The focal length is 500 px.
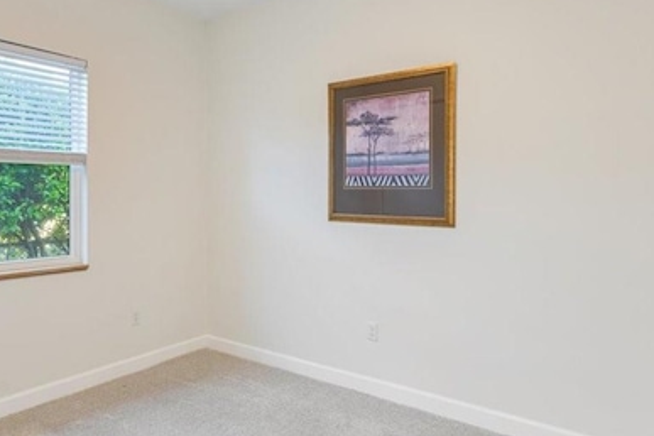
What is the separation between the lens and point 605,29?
2417 millimetres

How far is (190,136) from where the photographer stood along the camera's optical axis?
3747 millimetres

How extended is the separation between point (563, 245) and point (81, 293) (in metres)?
2.71

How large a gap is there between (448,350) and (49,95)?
273 cm

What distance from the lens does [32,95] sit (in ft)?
8.84

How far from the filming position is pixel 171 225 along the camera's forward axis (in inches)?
143

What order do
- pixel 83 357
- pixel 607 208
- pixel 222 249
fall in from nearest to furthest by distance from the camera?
pixel 607 208 → pixel 83 357 → pixel 222 249

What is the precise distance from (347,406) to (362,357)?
0.33 metres

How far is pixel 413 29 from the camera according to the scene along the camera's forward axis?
2915 millimetres

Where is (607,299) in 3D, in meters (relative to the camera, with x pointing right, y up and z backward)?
(1.24, -0.37, -2.47)

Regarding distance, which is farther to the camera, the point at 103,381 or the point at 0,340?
the point at 103,381

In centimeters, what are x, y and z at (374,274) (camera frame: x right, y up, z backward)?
(27, -34, -312)

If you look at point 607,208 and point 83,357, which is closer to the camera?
point 607,208

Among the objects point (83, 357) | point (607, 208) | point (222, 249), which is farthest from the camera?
point (222, 249)

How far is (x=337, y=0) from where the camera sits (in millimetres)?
3172

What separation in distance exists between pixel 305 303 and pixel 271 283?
313mm

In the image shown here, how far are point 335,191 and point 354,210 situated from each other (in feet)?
0.59

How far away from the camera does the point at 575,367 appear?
2.55 m

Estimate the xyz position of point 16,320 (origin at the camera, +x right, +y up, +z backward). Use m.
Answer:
(-1.77, -0.58, -2.65)

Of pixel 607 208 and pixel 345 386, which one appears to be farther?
pixel 345 386

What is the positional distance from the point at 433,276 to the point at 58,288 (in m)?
2.22

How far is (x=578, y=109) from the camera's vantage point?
2492mm

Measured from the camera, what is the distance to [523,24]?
2.61 metres
